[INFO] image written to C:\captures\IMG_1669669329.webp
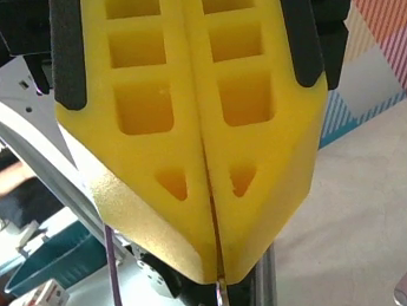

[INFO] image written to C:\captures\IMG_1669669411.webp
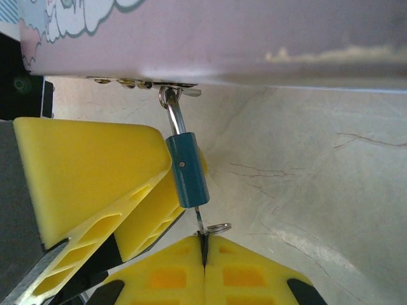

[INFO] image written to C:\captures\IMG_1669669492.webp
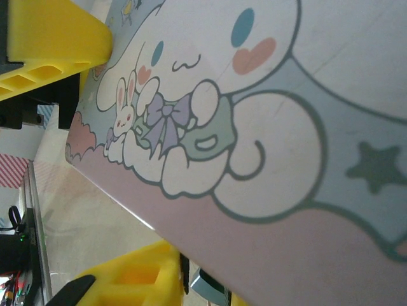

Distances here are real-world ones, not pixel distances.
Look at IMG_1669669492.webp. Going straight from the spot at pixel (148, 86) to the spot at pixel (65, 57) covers 5 cm.
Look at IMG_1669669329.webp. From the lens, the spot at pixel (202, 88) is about 9 cm away.
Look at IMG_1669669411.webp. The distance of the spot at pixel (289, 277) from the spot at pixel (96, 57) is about 8 cm.
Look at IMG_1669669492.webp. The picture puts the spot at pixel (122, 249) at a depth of 20 cm.
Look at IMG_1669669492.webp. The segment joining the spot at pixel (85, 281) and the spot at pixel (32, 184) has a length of 58 cm.
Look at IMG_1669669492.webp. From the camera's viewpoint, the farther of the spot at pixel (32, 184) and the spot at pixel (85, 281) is the spot at pixel (32, 184).
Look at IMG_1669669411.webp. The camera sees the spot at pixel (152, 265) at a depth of 7 cm.
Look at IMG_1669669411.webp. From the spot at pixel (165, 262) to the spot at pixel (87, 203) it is 3 cm.
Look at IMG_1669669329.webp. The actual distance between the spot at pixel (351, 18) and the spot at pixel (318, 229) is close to 33 cm.
